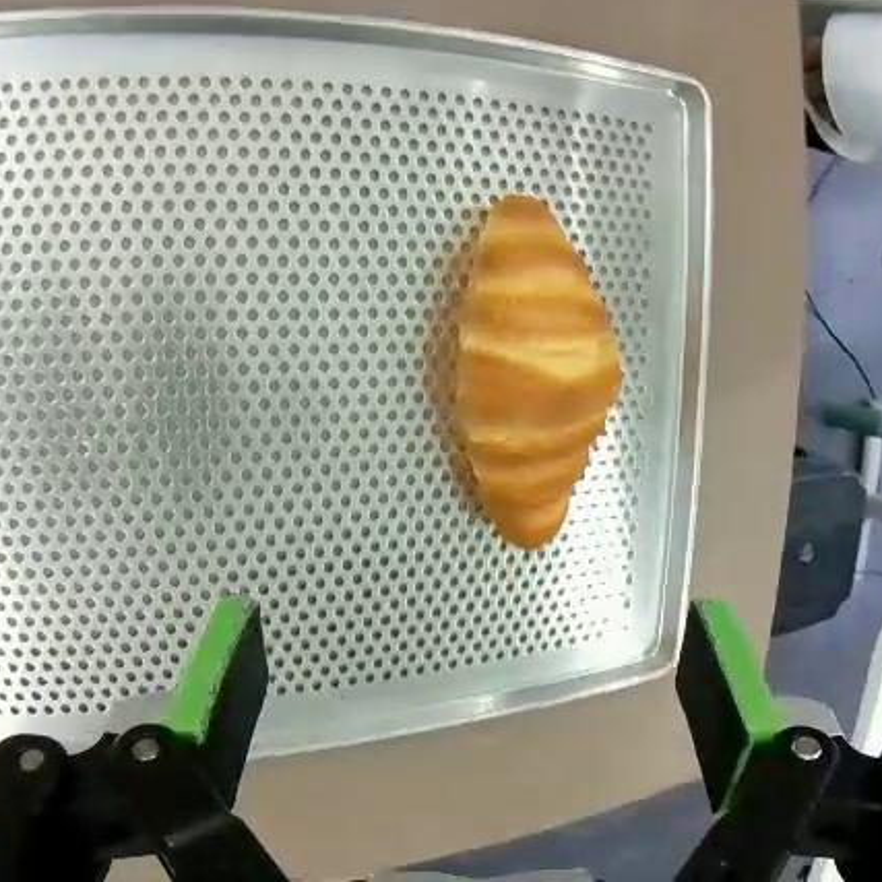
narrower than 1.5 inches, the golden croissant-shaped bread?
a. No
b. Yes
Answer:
a.
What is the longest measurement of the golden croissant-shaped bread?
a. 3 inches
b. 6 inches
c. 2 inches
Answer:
b.
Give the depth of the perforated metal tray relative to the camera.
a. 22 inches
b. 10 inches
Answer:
b.
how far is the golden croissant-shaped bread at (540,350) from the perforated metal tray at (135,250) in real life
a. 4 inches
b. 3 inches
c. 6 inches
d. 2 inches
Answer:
c.
